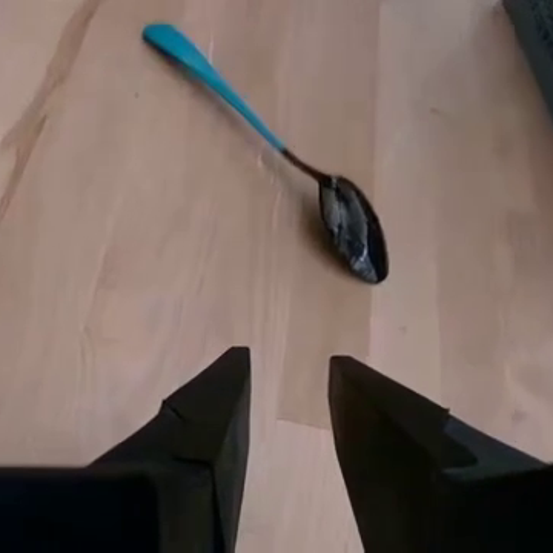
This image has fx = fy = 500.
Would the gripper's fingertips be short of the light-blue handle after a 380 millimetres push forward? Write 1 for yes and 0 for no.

0

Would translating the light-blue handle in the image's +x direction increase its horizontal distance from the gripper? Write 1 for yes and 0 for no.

0

